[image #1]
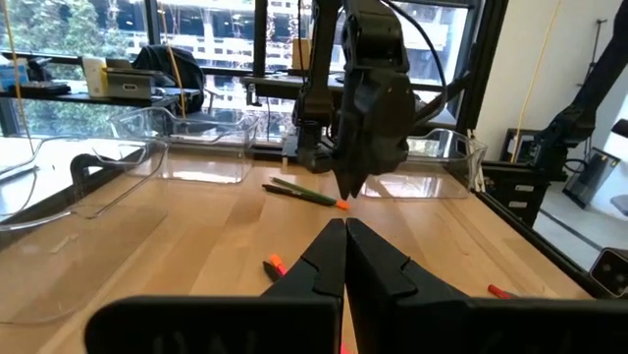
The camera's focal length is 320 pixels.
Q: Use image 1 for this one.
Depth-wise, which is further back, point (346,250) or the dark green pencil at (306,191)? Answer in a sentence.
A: It's the dark green pencil at (306,191).
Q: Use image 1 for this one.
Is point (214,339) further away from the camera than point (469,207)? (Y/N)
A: N
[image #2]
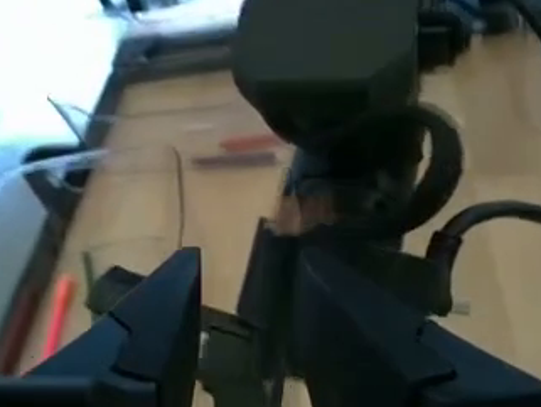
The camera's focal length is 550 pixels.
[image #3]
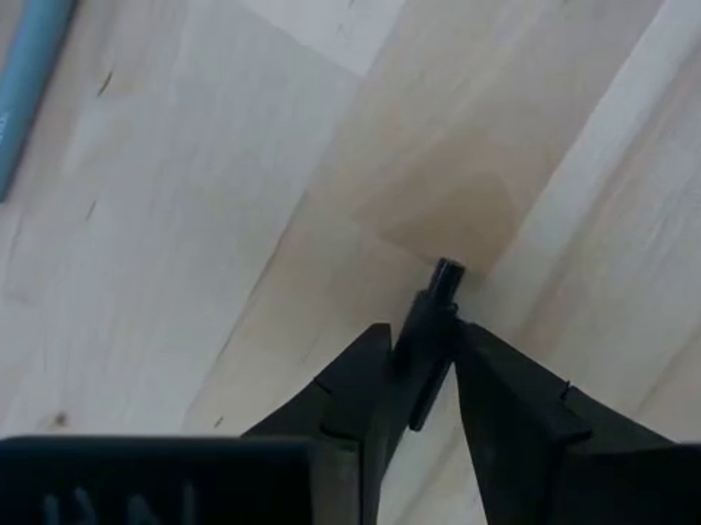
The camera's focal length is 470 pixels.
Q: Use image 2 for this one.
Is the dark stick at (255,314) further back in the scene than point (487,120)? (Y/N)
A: N
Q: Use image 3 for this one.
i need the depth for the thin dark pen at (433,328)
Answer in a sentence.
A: The depth is 10.2cm.
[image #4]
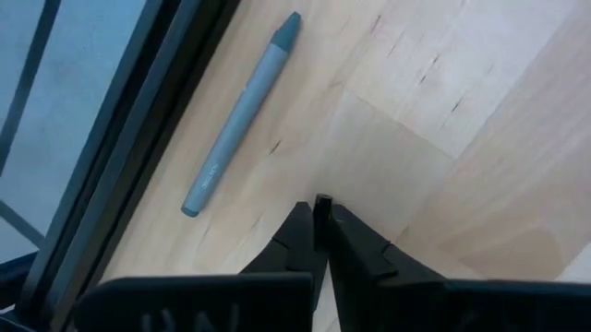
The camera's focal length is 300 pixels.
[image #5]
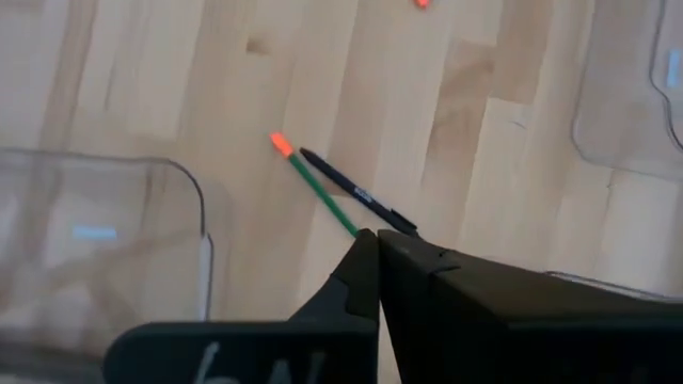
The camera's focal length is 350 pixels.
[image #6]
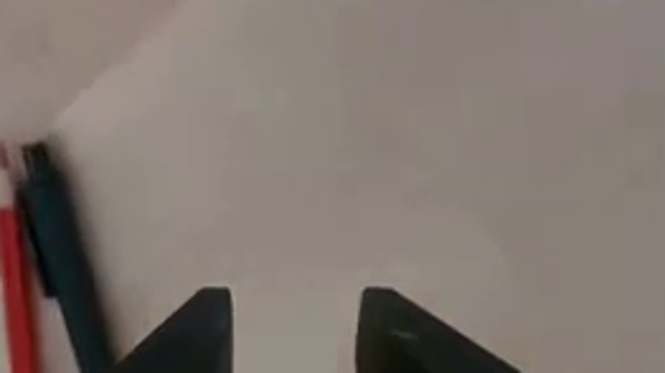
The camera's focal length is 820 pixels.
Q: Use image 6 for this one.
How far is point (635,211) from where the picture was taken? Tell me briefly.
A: Close to 18.8cm.
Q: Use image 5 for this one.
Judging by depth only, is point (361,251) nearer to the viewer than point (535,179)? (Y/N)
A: Y
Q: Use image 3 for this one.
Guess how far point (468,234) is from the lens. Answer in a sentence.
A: Its depth is about 10.0cm.
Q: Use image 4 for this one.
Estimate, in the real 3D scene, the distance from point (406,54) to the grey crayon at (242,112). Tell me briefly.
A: Looks like 5.9cm.
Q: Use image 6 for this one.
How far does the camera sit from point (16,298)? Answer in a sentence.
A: Point (16,298) sits about 20.9cm away.
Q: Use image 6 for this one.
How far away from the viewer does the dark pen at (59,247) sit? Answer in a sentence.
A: It's roughly 20.0cm from the lens.
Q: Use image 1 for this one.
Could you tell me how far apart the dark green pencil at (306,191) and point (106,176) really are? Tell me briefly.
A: Estimated: 36.8cm.
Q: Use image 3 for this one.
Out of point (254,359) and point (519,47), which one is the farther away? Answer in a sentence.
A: I think point (254,359).
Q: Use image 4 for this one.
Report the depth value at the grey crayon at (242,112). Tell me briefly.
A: Looks like 10.9cm.
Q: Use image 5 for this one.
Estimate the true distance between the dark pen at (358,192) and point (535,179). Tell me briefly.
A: About 17.6cm apart.
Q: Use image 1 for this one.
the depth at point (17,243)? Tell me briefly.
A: 37.4cm or so.
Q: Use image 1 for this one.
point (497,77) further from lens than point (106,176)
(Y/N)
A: Y
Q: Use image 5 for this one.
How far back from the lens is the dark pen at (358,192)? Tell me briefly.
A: Close to 32.7cm.
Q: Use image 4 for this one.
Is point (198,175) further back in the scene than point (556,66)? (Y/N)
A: Y
